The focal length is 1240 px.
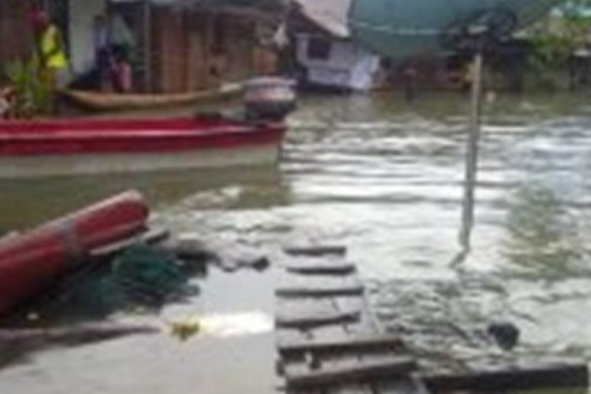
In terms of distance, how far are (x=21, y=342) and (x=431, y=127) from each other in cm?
1888

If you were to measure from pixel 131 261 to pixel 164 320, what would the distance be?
111cm

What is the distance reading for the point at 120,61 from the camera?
26.0m

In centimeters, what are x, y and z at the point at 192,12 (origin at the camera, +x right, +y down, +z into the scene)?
(-249, -447, 3011)

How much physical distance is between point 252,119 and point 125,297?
29.0 feet

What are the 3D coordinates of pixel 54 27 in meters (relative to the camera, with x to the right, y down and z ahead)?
(-4.31, -3.02, 22.09)

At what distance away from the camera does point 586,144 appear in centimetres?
2330

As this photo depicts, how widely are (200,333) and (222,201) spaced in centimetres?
673

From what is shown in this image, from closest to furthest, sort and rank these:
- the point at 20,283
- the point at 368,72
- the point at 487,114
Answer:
the point at 20,283, the point at 487,114, the point at 368,72

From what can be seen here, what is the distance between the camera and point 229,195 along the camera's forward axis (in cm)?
1611

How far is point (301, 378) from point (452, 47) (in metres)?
5.36

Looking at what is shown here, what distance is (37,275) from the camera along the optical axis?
936 centimetres

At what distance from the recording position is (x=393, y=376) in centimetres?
696

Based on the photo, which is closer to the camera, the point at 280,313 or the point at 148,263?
the point at 280,313

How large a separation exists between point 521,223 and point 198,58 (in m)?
18.1

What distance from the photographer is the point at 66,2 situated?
983 inches

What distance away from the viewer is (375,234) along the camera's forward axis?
13.0 m

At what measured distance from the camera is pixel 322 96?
38.0m

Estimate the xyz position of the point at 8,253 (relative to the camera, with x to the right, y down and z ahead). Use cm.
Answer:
(-209, 41, 896)

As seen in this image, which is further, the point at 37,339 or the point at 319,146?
the point at 319,146

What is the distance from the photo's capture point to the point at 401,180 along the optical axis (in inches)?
683

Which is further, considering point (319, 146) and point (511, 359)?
point (319, 146)

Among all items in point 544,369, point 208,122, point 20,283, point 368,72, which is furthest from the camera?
point 368,72
